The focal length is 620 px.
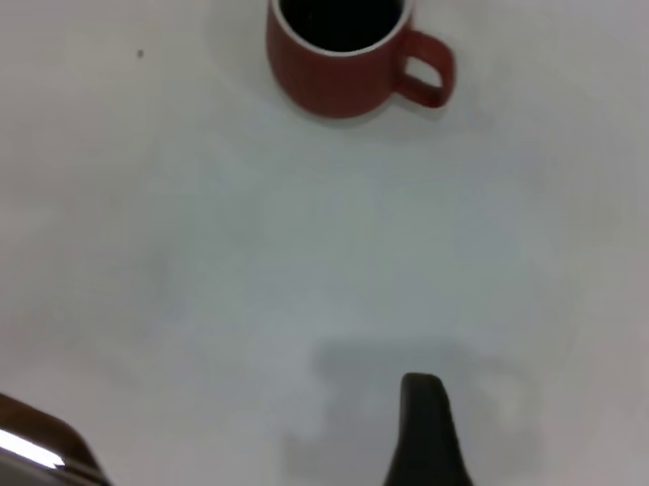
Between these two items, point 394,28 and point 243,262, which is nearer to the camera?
point 394,28

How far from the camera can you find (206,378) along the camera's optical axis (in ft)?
1.31

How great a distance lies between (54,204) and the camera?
0.42m

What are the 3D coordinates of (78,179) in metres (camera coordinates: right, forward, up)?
(-0.163, 0.421, 0.047)

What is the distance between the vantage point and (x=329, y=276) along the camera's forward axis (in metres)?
0.41

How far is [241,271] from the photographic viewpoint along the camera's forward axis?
413 mm

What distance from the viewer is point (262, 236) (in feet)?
1.37

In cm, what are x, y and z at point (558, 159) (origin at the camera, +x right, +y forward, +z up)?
(16.9, 43.9, 6.3)

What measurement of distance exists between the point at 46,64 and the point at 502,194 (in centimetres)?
33.3

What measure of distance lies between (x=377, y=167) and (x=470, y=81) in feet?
0.31

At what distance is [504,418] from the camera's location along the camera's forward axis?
40.3 centimetres

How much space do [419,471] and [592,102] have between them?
42.5 centimetres

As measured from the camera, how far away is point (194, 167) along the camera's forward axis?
42.7 centimetres

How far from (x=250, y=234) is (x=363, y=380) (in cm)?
12.3

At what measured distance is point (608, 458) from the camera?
1.316 feet

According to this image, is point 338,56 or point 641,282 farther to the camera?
point 641,282

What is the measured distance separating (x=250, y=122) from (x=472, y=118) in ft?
0.52

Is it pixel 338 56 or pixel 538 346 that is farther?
pixel 538 346

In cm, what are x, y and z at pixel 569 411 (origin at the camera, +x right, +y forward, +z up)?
(16.3, 40.5, -10.7)

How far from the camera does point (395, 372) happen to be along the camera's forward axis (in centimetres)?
40.5

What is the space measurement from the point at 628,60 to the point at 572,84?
0.158 feet
